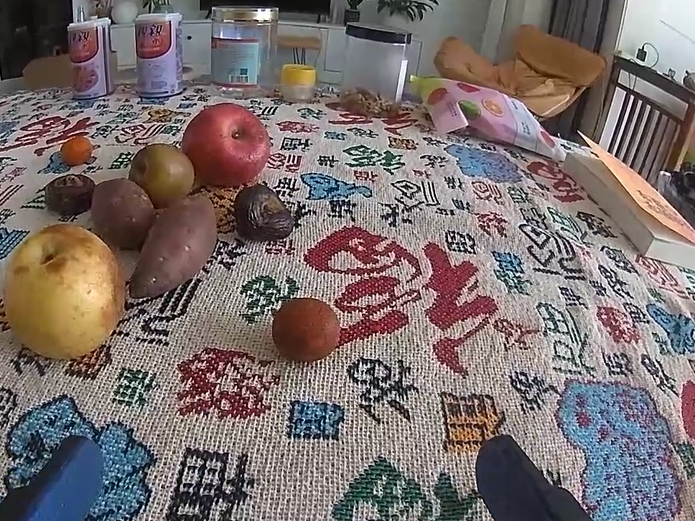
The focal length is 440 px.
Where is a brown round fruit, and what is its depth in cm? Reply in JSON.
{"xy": [304, 329], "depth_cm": 19.9}
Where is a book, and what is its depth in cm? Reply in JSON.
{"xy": [639, 204], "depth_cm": 32.7}
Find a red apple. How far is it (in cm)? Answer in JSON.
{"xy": [225, 144], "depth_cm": 30.2}
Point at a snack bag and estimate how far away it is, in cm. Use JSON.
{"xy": [488, 109], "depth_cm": 46.5}
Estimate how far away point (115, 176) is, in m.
0.352
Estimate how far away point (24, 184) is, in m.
0.345
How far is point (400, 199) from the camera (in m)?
0.346
